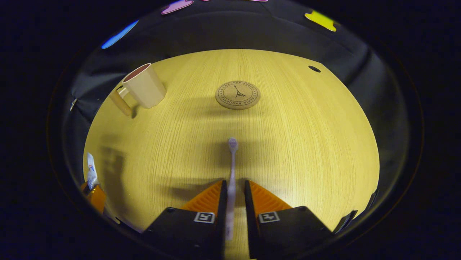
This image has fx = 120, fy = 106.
Operator: Give me the depth of the round tan coaster seen at (237, 93). Measure in m.
Robot: ~0.221 metres
Operator: How broad is the round tan coaster seen at (237, 93), in m?
Robot: ~0.090 metres
